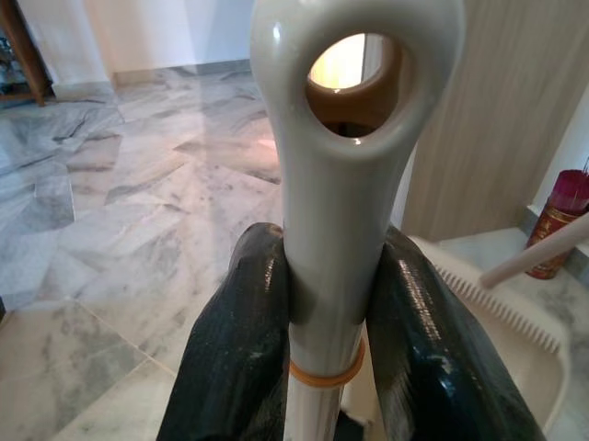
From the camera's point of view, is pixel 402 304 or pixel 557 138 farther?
pixel 557 138

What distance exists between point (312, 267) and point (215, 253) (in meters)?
1.120

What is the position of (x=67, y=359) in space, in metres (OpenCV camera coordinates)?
(-0.557, 0.338, 0.896)

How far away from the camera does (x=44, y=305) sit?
101.9 cm

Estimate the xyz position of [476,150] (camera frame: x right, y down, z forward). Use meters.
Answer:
(0.458, -0.179, 0.975)

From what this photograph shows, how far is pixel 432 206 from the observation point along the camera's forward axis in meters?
1.074

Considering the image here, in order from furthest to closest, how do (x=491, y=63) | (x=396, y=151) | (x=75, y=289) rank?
(x=75, y=289), (x=491, y=63), (x=396, y=151)

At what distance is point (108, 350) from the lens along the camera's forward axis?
0.909 meters

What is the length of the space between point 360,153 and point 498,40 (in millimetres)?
936

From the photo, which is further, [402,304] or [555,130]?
[555,130]

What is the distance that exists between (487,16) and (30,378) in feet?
4.211

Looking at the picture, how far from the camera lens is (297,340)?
0.311 ft

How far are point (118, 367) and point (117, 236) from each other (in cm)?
49.2

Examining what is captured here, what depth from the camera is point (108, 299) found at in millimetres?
1027

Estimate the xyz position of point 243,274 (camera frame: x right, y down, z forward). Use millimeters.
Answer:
(-11, 11, 71)

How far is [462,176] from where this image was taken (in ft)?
3.365

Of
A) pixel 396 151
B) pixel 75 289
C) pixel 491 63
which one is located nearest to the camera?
pixel 396 151

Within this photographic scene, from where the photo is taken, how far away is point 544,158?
1.063 m

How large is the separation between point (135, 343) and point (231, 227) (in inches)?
18.49

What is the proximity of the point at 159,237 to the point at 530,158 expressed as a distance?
113.9cm

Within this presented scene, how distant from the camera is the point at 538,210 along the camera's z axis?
1150 millimetres

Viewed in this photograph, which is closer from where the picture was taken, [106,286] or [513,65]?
[513,65]

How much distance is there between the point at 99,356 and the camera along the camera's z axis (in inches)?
35.33
